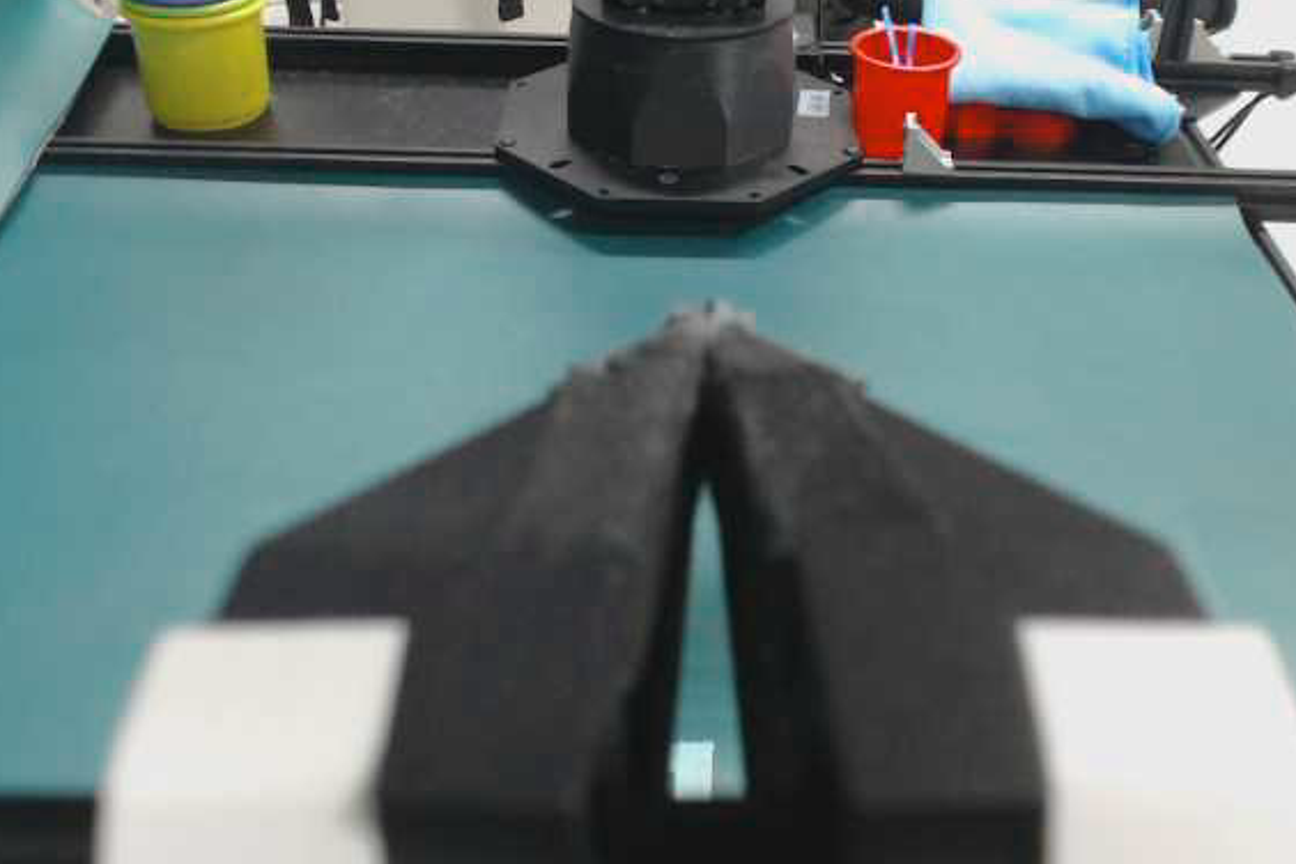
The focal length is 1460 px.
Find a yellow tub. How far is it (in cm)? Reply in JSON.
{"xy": [196, 49], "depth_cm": 87.0}
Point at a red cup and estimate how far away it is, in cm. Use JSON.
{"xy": [904, 88], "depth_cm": 85.1}
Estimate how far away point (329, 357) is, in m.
0.682
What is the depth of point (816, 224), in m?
0.807
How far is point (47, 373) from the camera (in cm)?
66.9
